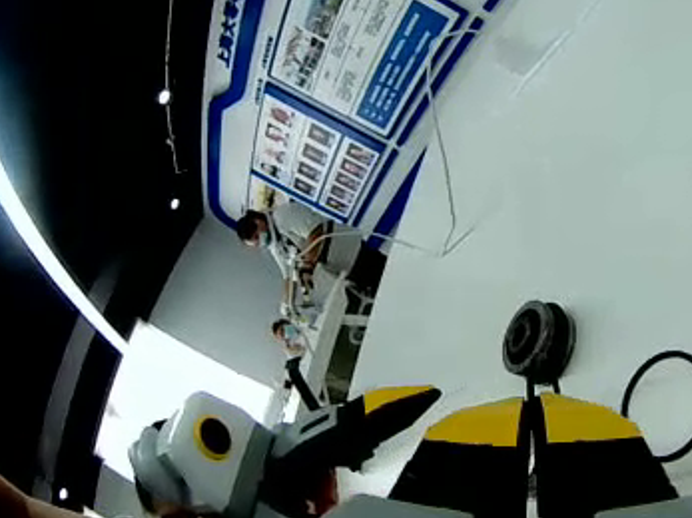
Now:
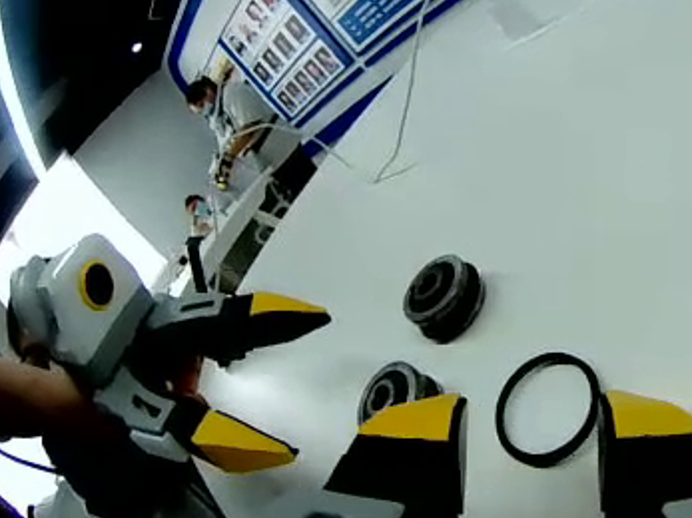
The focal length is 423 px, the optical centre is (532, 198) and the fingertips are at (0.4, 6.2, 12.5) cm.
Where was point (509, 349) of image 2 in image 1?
[619, 366]
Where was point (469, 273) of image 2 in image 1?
[554, 312]
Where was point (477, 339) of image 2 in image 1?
[583, 369]
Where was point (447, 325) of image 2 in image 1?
[549, 366]
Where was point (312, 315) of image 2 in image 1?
[422, 396]
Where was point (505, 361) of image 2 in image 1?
[619, 377]
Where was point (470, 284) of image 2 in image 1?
[558, 321]
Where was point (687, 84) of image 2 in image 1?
[691, 57]
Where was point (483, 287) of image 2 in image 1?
[571, 320]
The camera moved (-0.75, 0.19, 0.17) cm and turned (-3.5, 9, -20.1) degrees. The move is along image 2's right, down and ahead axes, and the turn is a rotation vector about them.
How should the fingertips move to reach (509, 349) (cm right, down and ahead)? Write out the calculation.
Match in image 1: (619, 366)
Lens distortion: too large to triangulate
Depth ~ 17.3 cm
Right of the camera ~ -1.0 cm
Down from the camera ~ 6.5 cm
From the fingertips = (right, down, depth) - fingertips = (-1.0, 6.5, 17.3) - (0.4, 6.2, 12.5) = (-1.4, 0.3, 4.8) cm
Between the fingers? no
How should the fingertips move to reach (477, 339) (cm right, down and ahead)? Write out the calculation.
Match in image 1: (583, 369)
Lens distortion: too large to triangulate
Depth ~ 18.8 cm
Right of the camera ~ -2.5 cm
Down from the camera ~ 6.6 cm
From the fingertips = (right, down, depth) - fingertips = (-2.5, 6.6, 18.8) - (0.4, 6.2, 12.5) = (-2.9, 0.4, 6.3) cm
Between the fingers? no
